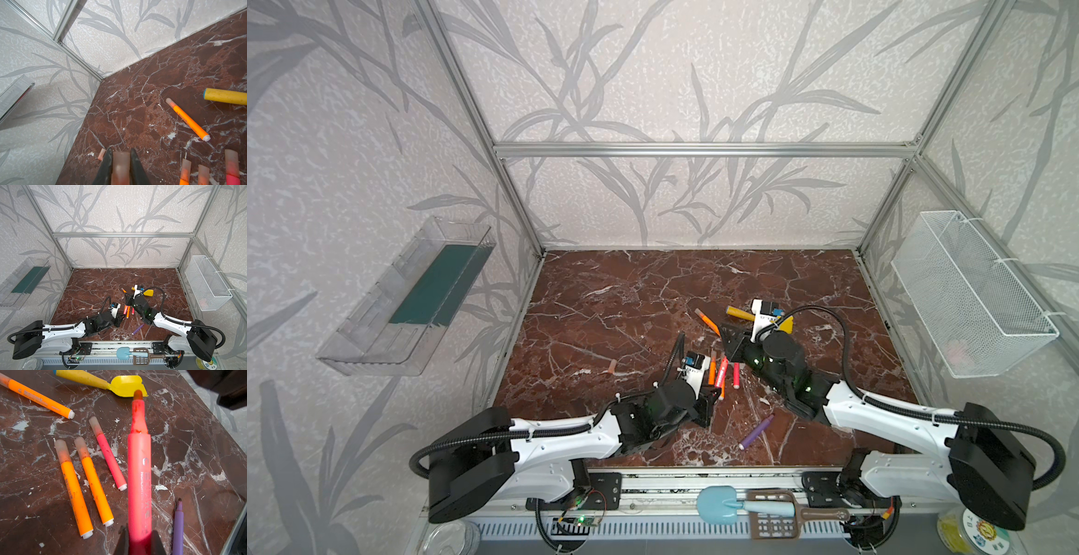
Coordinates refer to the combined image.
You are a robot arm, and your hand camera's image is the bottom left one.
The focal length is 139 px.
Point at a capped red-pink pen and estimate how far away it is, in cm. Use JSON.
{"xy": [108, 457], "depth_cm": 23.0}
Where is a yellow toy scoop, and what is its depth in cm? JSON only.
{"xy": [93, 379], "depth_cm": 28.9}
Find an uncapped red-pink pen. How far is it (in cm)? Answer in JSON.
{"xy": [139, 487], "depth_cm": 8.0}
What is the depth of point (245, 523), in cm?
30.8
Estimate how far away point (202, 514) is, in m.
0.278
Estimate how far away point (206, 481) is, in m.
0.330
